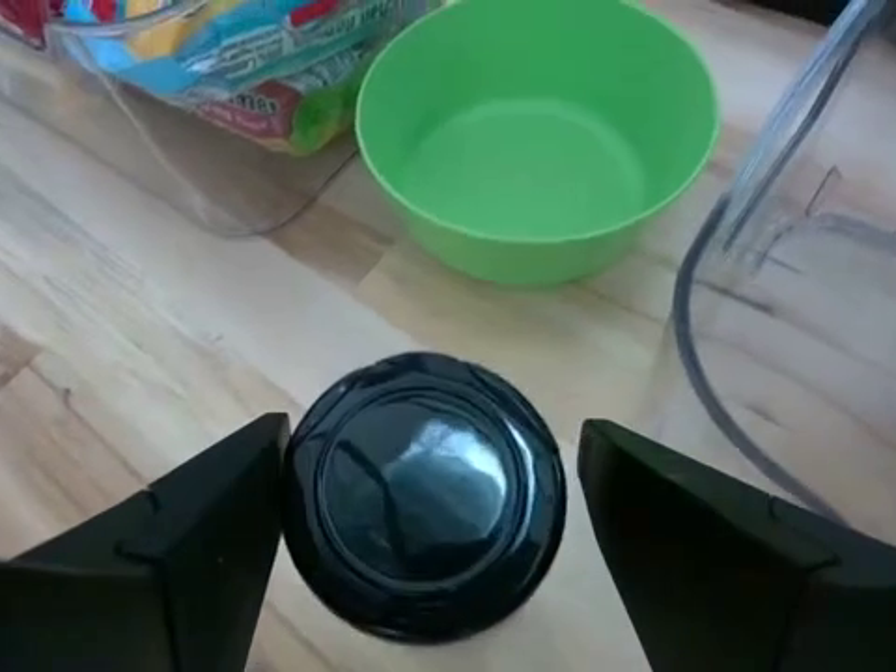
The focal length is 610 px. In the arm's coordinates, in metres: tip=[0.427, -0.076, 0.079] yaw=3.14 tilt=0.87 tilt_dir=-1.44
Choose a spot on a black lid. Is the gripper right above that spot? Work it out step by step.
Black lid: pixel (424, 469)
Spot straight below the gripper: (440, 440)
Gap right in the picture ≈ -0.001 m
Gap up in the picture ≈ -0.009 m
Picture right, in the arm's axes = (cos(yaw), sin(yaw)) = (cos(3.14), sin(3.14)) = (-1.000, 0.002)
Picture up, in the arm's axes = (-sin(yaw), cos(yaw)) = (-0.002, -1.000)
Move = gap right × picture right + gap up × picture up = -0.001 × (-1.000, 0.002) + (-0.009) × (-0.002, -1.000) = (0.001, 0.009) m
New position = tip + move = (0.427, -0.076) + (0.001, 0.009) = (0.428, -0.067) m
Distance to move = √(0.001² + 0.009²) = 0.009 m
Lined up (within 0.02 m)? 0.009 < 0.02, so yes
